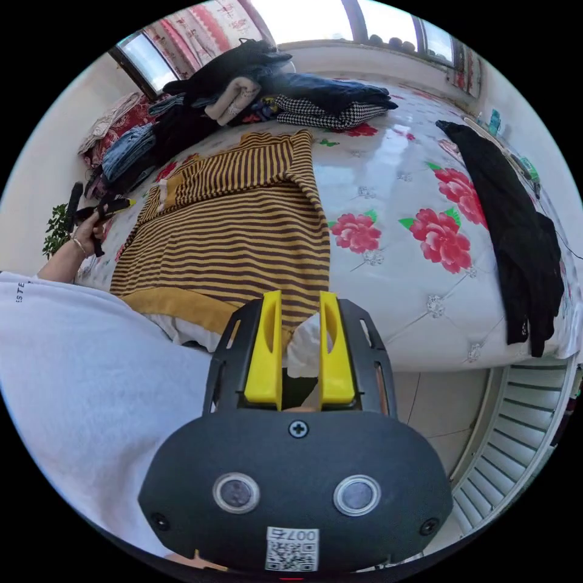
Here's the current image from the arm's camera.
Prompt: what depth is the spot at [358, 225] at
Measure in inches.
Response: About 11.0 inches from the camera.

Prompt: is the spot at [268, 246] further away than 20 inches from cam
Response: No

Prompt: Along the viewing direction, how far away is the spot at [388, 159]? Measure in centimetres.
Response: I'd say 31.1 centimetres.

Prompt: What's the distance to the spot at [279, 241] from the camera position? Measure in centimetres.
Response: Estimated at 28.8 centimetres.

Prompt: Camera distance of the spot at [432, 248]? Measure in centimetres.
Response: Approximately 24.1 centimetres.

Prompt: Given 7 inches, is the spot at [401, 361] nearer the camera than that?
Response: No

